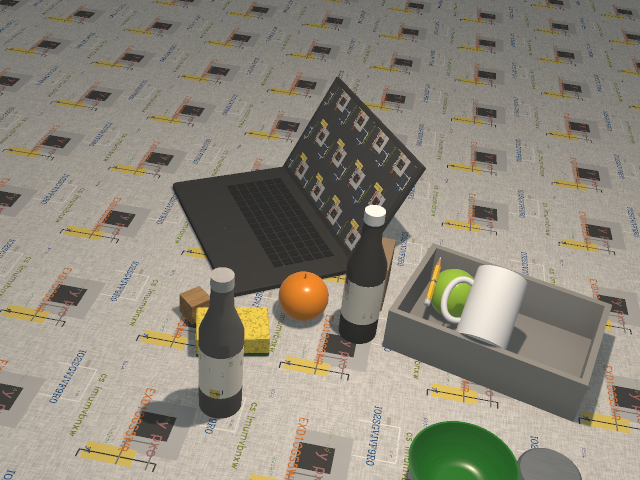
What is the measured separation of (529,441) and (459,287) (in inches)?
10.30

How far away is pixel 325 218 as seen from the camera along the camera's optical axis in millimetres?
1484

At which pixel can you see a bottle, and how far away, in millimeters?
[221, 350], 1033 millimeters

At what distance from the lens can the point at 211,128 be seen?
5.777 ft

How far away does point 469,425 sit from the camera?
1079mm

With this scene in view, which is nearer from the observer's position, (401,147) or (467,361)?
(467,361)

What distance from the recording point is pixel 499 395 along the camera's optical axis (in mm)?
1190

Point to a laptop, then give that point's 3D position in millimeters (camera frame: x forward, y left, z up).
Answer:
[303, 198], at (1548, 32, 80)

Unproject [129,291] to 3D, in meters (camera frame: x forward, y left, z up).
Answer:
(1.306, 0.309, -0.084)

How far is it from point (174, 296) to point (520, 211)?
713mm

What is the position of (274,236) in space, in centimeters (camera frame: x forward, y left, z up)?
(143.9, 8.1, 0.6)

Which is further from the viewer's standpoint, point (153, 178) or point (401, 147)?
point (153, 178)

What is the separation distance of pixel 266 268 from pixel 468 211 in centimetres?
45.2

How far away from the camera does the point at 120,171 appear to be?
159.1 centimetres

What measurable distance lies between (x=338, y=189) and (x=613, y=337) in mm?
536

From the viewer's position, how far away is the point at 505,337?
1.172m

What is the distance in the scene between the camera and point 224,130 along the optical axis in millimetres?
1759

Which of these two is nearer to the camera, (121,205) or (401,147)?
(401,147)

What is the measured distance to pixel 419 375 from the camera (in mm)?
1210
